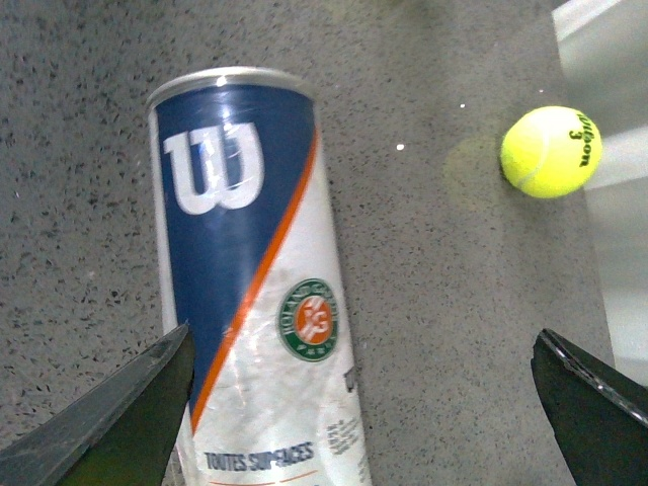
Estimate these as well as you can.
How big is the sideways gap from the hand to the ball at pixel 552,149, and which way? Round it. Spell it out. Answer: Right by fifteen centimetres.
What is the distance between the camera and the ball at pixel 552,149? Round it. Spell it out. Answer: Twenty-eight centimetres.
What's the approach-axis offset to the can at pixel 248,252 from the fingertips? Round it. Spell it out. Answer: Four centimetres.
